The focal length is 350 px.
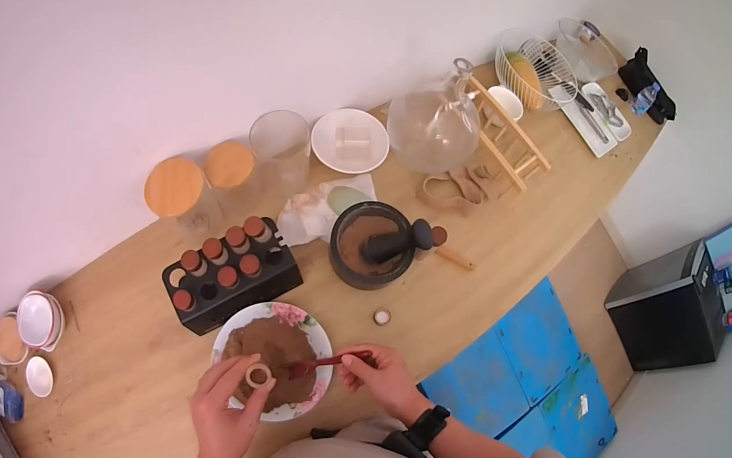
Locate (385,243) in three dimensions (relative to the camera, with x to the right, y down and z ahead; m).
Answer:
(0.031, 0.023, 0.552)

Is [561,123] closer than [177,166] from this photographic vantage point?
No

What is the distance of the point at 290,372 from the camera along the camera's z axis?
521mm

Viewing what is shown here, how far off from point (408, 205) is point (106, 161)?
0.575m

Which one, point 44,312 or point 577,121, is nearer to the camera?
point 44,312

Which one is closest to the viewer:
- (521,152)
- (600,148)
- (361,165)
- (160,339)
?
(160,339)

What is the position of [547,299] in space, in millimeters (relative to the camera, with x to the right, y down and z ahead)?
(773, 288, 1323)

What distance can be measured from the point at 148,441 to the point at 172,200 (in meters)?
0.445

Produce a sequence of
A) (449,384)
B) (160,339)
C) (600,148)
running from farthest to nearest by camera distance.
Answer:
1. (449,384)
2. (600,148)
3. (160,339)

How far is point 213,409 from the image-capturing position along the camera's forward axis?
32.3 cm

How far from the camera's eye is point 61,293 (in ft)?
1.711

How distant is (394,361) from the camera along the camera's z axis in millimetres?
478

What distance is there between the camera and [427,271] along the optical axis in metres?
0.652

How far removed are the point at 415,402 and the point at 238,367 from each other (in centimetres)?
23.7

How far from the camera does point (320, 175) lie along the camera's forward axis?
0.685m

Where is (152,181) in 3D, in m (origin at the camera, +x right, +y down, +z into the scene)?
(-0.326, -0.076, 0.467)

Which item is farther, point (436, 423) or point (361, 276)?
point (361, 276)

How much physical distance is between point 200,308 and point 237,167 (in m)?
0.236

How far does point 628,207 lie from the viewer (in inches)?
57.92

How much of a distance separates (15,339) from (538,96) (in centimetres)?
134.1

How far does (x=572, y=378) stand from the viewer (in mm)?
1233

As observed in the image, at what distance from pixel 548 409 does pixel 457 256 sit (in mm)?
1053

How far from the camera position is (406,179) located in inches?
27.86
